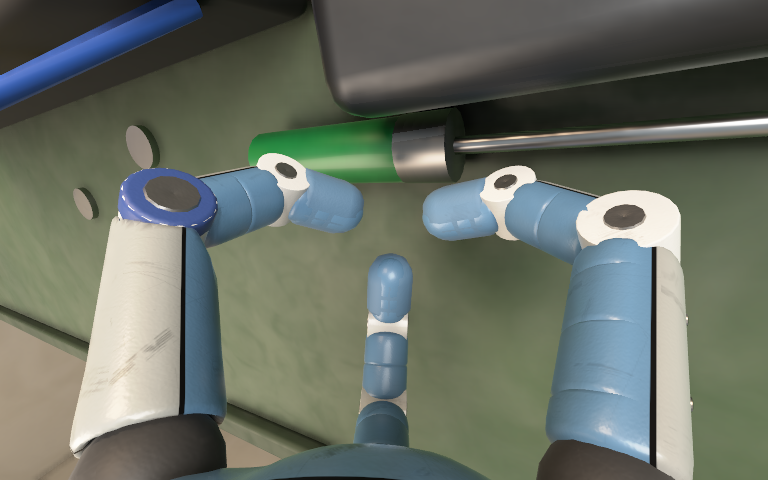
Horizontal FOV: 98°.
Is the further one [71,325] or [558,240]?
[71,325]

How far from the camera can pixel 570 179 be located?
4.87 inches

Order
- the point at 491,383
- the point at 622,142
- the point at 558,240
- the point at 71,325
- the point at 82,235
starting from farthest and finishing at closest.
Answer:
the point at 71,325 → the point at 82,235 → the point at 491,383 → the point at 622,142 → the point at 558,240

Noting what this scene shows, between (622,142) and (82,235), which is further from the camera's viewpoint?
(82,235)

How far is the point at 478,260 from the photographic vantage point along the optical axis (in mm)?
152

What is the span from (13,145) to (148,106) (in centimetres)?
26.9

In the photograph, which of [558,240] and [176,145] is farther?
[176,145]

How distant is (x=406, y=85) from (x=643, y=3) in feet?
0.16

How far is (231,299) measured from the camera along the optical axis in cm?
26.1

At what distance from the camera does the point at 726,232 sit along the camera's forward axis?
0.355 feet

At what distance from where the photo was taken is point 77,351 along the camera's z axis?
465 mm

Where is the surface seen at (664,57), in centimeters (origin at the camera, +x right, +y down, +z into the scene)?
(5.5, -3.6, 6.7)

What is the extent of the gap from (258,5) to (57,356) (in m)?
2.94

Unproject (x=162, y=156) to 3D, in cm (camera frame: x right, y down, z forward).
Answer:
(-15.6, -5.9, 23.8)

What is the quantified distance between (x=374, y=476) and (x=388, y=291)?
0.10 metres

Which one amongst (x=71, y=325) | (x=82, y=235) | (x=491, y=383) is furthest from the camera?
(x=71, y=325)

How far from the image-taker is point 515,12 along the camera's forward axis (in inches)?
2.81

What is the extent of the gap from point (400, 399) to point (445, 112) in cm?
10.7

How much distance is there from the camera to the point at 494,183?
100 mm

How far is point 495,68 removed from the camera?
0.256 feet

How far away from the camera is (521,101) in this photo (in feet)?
0.40

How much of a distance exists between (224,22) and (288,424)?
288 mm

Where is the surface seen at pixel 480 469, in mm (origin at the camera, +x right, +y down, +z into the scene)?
(56, 134, 198)
